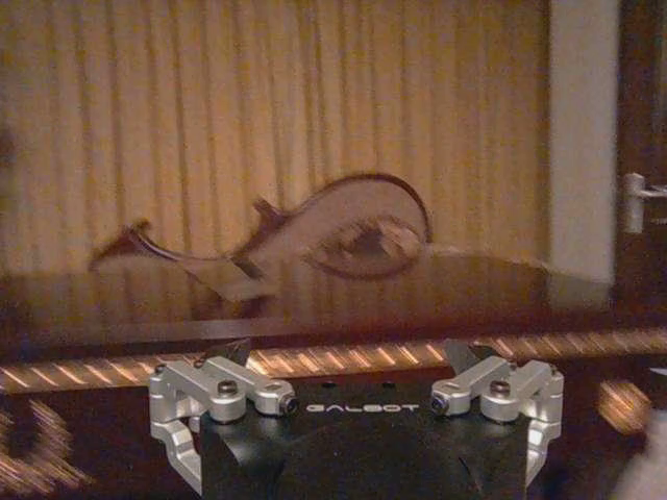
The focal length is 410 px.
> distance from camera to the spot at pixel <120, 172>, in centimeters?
About 234.2 centimeters from the camera.
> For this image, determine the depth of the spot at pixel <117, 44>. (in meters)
Roughly 2.275 meters.
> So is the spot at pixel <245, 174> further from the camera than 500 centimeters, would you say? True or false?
False
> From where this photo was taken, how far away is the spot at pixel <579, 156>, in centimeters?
Roughly 191.3 centimeters from the viewpoint.
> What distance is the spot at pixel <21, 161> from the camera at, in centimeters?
Around 228.5 centimeters.
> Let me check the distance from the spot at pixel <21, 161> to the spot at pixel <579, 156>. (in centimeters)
Roughly 295.3 centimeters in a straight line.
